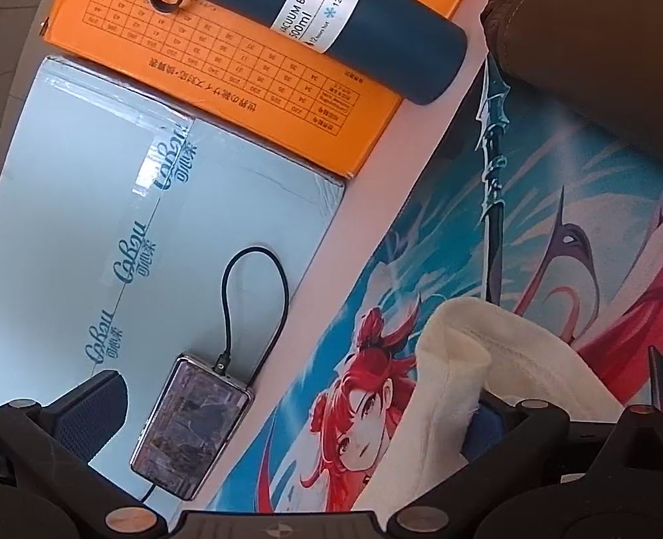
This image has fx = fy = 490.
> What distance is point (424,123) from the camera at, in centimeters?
32.4 cm
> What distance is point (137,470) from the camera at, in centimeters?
45.9 cm
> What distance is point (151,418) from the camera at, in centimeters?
43.8 cm
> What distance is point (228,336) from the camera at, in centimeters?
41.5 cm
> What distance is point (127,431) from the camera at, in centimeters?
45.0 cm
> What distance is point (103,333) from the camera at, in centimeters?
41.1 cm
